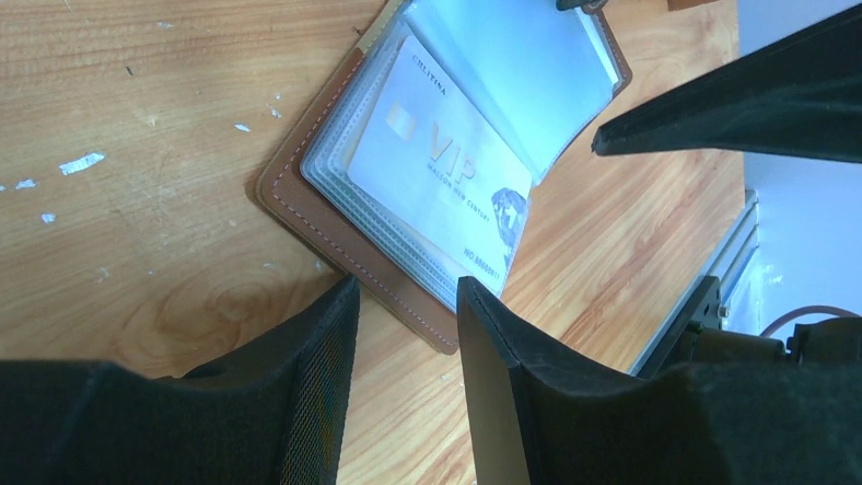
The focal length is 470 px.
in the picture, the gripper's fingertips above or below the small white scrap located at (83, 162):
Below
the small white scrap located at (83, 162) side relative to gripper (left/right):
Left
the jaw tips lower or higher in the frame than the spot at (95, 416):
Higher
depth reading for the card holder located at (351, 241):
6 in
